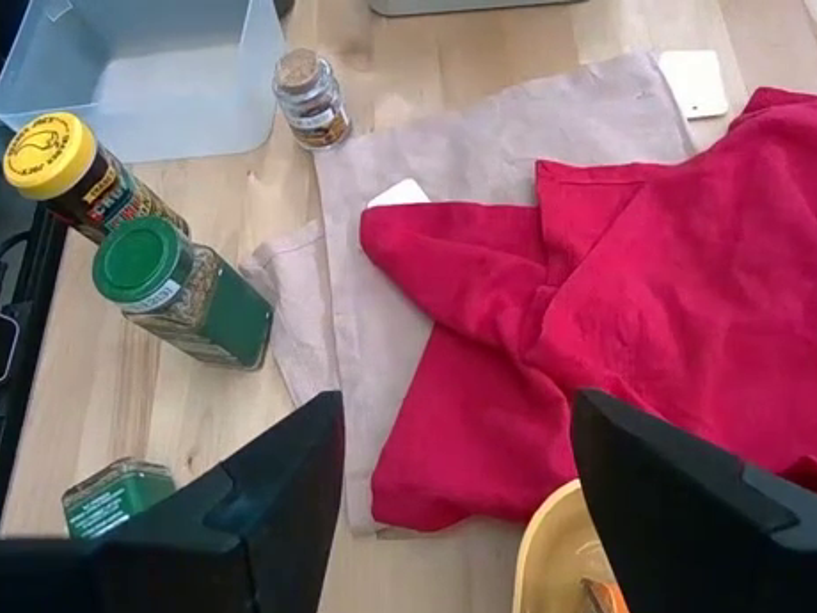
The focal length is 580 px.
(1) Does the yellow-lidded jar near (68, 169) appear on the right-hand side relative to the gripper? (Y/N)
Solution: N.
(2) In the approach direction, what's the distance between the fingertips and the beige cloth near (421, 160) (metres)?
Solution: About 0.294 m.
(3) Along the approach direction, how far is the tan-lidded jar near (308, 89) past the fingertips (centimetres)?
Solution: About 28.8 cm.
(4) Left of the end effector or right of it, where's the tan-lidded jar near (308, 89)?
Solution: Left.
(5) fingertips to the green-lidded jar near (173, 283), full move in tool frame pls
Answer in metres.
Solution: 0.115 m to the left, 0.020 m down, 0.155 m forward.
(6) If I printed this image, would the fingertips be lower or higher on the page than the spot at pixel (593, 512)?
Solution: Higher.
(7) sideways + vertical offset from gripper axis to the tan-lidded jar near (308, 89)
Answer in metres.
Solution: 0.070 m to the left, 0.064 m up.
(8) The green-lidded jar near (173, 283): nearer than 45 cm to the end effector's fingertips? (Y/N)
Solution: Y.
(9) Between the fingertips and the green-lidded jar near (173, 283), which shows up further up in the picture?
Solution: The green-lidded jar near (173, 283).
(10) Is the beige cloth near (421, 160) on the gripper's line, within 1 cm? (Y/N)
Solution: N.
